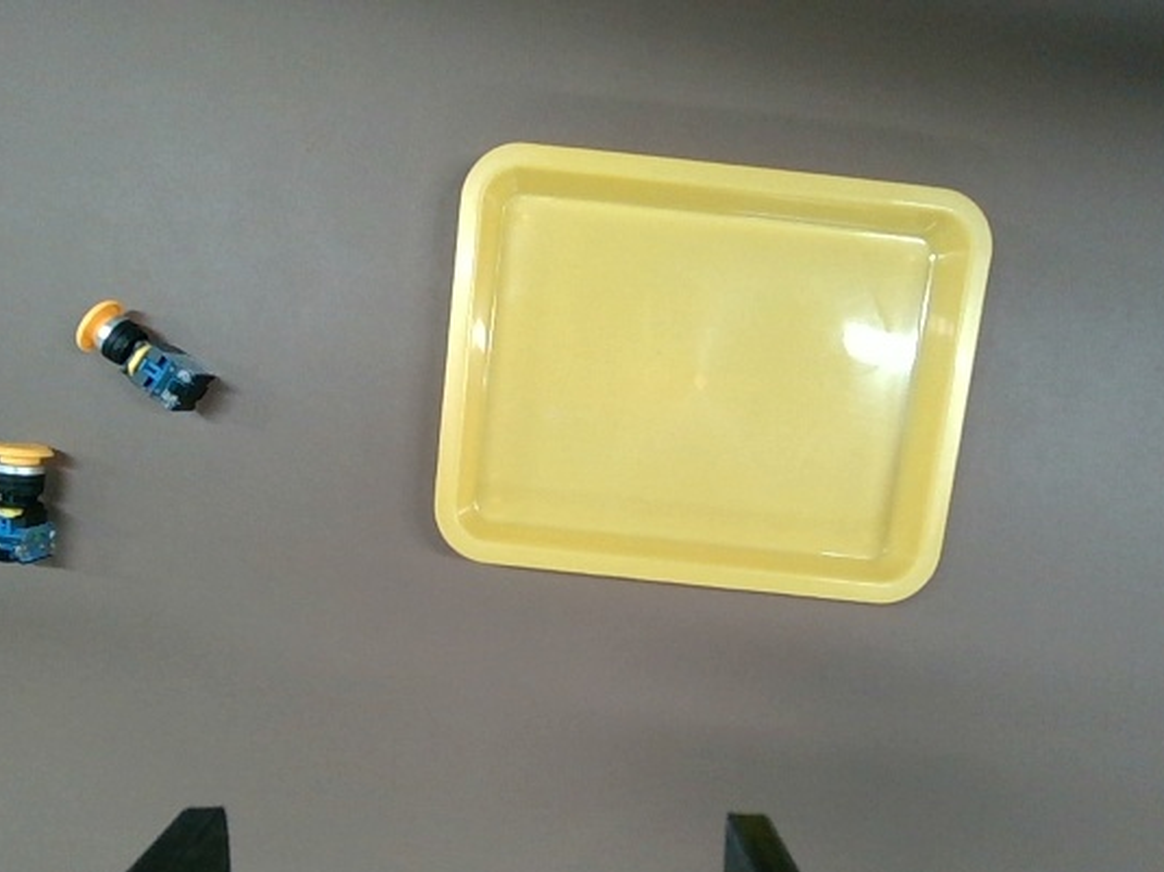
The scene depth at the yellow tray is 0.561 meters.
The real width of the yellow tray is roughly 0.339 meters.
